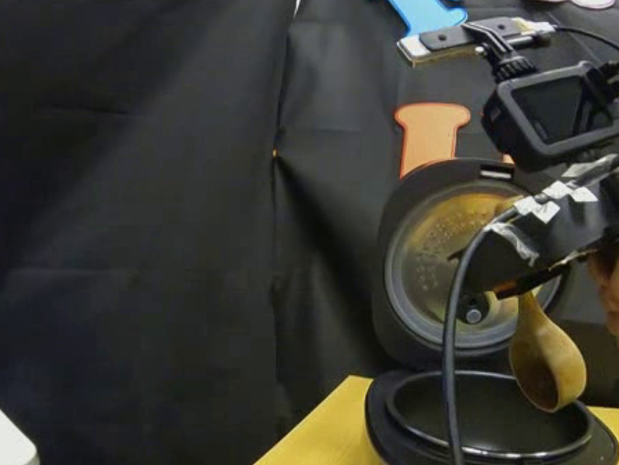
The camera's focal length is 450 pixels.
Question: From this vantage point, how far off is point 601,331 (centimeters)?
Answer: 62.8 centimeters

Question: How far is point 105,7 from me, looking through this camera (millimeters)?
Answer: 719 millimeters

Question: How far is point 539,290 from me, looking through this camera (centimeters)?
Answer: 44.0 centimeters

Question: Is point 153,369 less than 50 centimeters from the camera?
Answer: No

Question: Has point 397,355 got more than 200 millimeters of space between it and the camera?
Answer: Yes

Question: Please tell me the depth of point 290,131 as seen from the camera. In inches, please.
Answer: 38.7 inches

